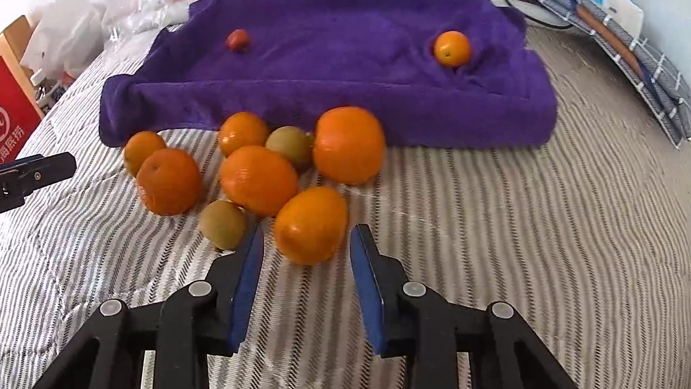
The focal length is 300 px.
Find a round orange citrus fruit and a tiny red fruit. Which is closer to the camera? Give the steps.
Round orange citrus fruit: at (348, 152), depth ~ 14.8 cm
Tiny red fruit: at (239, 40), depth ~ 27.2 cm
Compare the depths: 14.8 < 27.2
Answer: round orange citrus fruit
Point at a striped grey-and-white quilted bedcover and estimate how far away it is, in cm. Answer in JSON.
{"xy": [545, 238], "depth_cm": 12.5}
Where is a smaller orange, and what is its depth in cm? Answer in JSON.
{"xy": [451, 47], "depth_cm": 20.7}
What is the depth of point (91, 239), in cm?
16.2
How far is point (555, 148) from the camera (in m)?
0.162
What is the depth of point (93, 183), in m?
0.201
